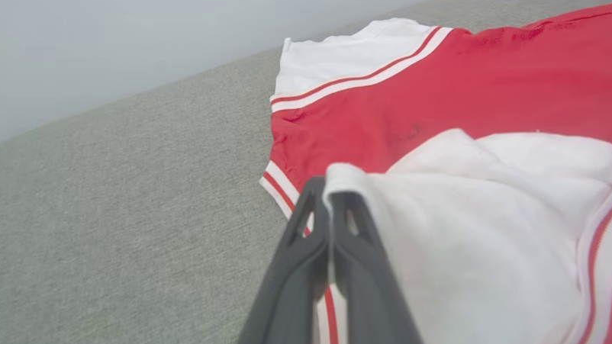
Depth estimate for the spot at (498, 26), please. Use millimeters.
319 millimeters

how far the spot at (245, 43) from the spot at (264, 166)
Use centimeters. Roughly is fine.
35 centimeters

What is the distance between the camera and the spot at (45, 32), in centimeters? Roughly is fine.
48 centimeters

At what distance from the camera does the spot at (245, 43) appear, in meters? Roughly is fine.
0.55 meters

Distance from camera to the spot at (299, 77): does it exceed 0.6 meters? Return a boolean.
false

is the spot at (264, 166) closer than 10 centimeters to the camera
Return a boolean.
false

